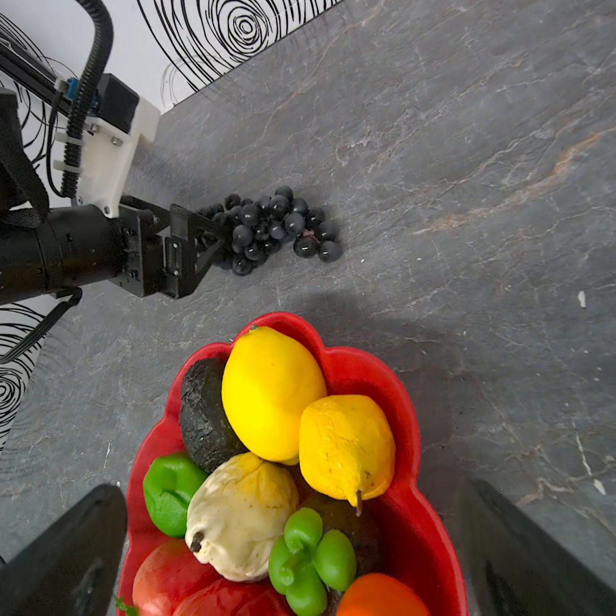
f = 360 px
(1) How far is the dark avocado at pixel (214, 445) beyond where the jaws currently end, along the gripper axis?
Solution: about 11.9 cm
(2) Which way should I jog the tool to line it up with the lemon at pixel (274, 380), left or right?
Solution: left
(3) L/R offset to the dark avocado at pixel (214, 445) from the tips?
Solution: left 5.6 cm
(4) Would a 30 cm advance of the TCP along its approach vector fall short of the lemon at pixel (274, 380)?
Solution: no
